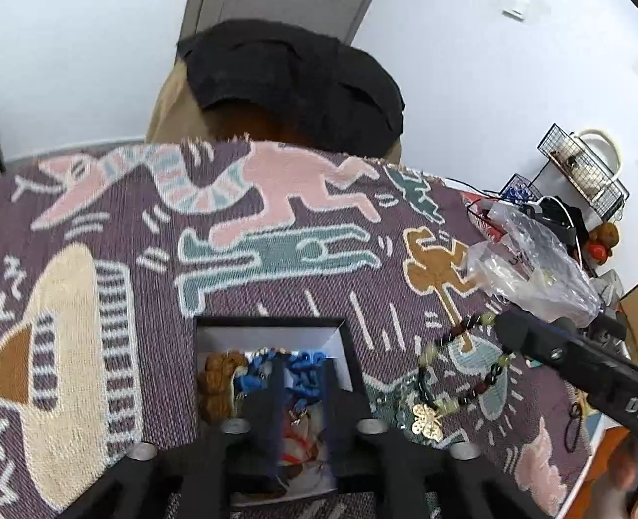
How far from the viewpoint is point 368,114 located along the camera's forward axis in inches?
21.84

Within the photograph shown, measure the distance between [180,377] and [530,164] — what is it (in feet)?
3.332

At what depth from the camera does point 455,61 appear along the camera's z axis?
89.8 centimetres

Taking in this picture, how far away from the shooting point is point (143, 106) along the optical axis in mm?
1223

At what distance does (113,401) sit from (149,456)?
5.94 inches

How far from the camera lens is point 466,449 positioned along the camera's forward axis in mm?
60

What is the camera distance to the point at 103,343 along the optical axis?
0.593 feet

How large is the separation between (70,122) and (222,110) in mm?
1307

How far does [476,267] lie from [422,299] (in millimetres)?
110

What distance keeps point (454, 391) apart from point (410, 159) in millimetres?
1098

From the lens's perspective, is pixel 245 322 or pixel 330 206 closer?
pixel 245 322

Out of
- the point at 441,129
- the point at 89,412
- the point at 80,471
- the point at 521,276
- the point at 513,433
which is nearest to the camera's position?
the point at 80,471

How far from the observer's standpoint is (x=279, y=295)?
0.270 metres

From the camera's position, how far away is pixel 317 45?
19.82 inches

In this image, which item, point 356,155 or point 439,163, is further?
point 439,163

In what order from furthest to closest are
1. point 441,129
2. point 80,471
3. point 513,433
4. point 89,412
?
point 441,129 > point 513,433 > point 89,412 > point 80,471

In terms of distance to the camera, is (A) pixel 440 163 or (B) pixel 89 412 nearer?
(B) pixel 89 412

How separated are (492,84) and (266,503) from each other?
3.877ft

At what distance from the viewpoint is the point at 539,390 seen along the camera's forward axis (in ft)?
1.050

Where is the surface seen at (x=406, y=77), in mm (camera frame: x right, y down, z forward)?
(386, -801, 1121)

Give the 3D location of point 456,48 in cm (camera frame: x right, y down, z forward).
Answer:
(53.4, -82.0, 87.4)

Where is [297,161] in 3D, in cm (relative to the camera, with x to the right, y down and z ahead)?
(-2.7, -12.9, 38.6)

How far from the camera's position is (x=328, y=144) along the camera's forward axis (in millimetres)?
562
